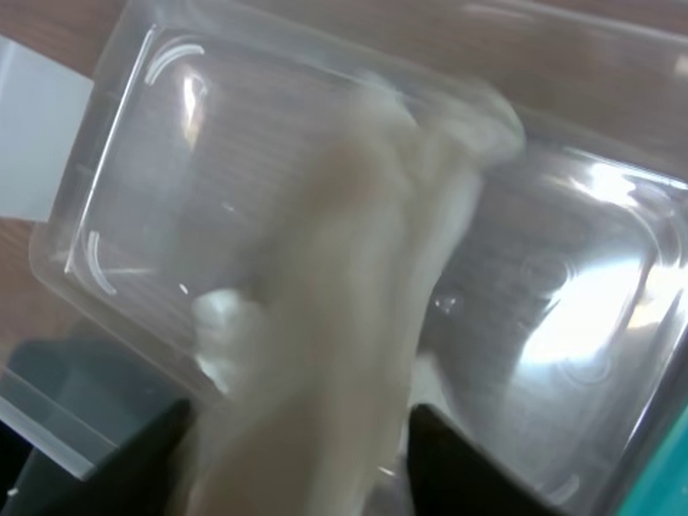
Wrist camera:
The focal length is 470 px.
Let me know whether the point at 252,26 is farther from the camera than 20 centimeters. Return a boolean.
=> true
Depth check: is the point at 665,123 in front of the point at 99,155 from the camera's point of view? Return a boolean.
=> true
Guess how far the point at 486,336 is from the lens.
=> 21.3 centimeters
